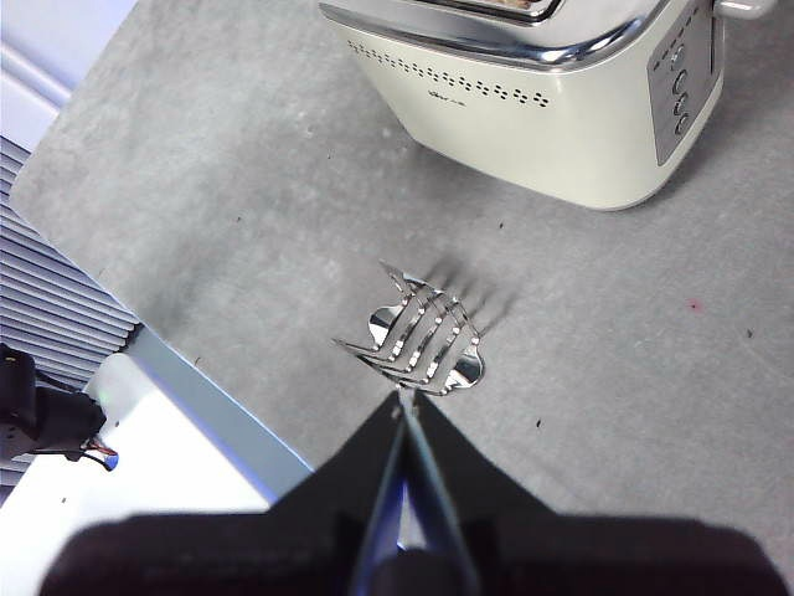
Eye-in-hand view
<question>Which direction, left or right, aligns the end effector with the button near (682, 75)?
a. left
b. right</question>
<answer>b</answer>
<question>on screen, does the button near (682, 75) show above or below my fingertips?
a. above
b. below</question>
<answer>a</answer>
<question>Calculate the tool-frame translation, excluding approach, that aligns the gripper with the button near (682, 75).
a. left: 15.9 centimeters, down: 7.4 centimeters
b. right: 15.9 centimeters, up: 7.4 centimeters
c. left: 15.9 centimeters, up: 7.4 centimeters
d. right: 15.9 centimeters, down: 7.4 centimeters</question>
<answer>b</answer>
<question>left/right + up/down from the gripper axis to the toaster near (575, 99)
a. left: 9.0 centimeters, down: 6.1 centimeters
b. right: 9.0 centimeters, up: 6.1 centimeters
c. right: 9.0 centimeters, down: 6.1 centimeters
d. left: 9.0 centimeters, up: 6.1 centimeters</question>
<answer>b</answer>
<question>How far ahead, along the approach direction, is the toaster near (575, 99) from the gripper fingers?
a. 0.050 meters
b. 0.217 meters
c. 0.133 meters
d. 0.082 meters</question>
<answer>b</answer>
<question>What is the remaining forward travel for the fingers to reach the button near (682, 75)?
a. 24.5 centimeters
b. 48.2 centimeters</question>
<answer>a</answer>
